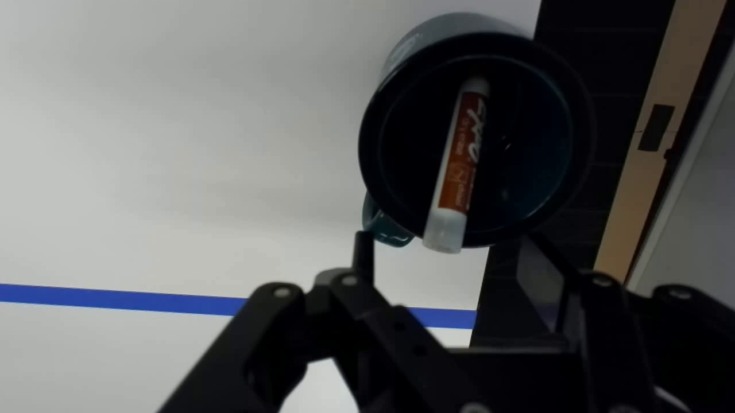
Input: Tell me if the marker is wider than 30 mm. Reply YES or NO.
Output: NO
